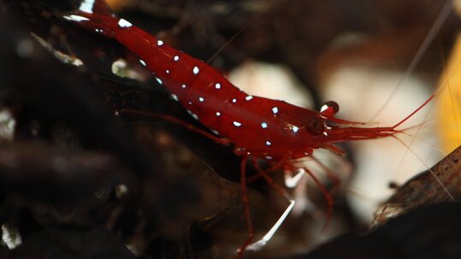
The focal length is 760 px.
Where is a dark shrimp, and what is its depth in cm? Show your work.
Pixel: (233, 107)
Edges: (66, 14), (340, 153)
Apparent size = √((340 - 66)² + (153 - 14)²) = 307 px
True size ≈ 1.7 cm
Distance from the camera = focal length × true size / apparent size = 760 × 1.7 / 307 = 4.2 cm
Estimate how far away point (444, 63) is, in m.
0.046
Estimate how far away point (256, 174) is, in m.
0.043
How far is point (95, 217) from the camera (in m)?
0.035
